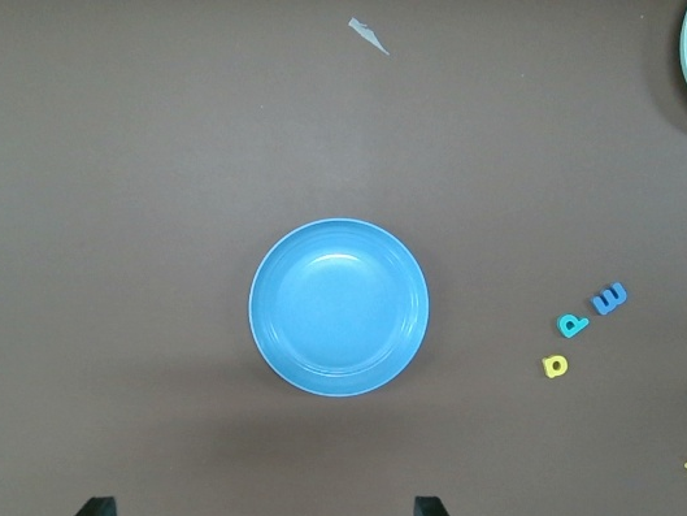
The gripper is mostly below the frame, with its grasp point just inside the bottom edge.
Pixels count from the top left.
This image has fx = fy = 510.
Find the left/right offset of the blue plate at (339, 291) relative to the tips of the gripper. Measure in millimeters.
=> Probably 55 millimeters to the right.
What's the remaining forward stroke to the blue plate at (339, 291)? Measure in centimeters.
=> Approx. 41.0 centimeters.
